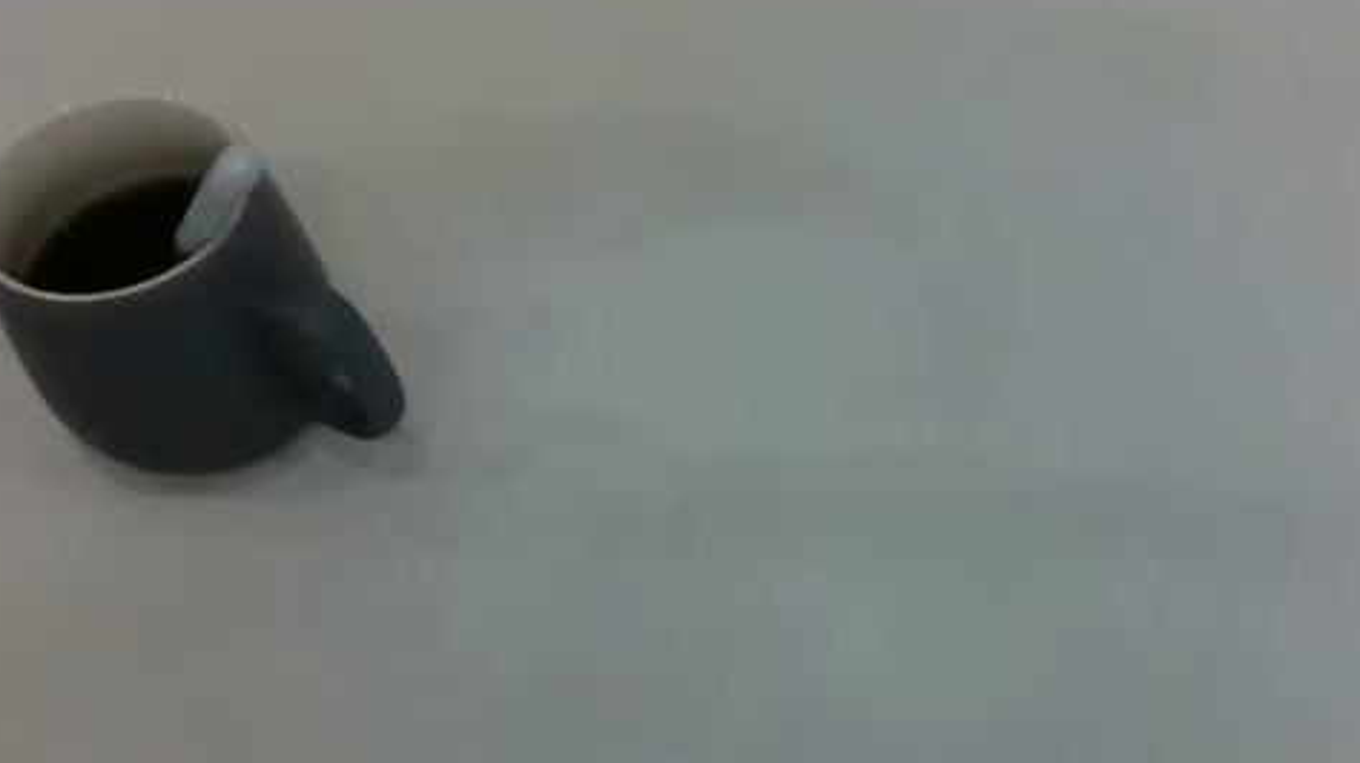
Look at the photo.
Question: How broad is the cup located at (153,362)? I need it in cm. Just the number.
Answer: 10.7

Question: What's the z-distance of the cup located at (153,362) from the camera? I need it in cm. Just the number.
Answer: 56.4

